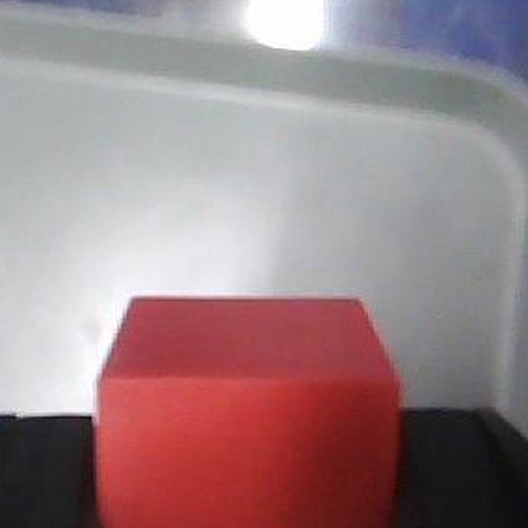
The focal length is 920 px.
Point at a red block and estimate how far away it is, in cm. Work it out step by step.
Position in the image: (250, 424)
Opposite edges: (97, 471), (394, 474)
Size in pixels = sqrt((394 - 97)**2 + (474 - 471)**2) = 297 px
True size ~ 3.3 cm
Distance from the camera = focal length * true size / size in pixels = 920 * 3.3 / 297 = 10.2 cm
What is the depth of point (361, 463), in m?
0.103
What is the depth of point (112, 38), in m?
0.238
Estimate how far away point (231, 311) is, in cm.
12.8
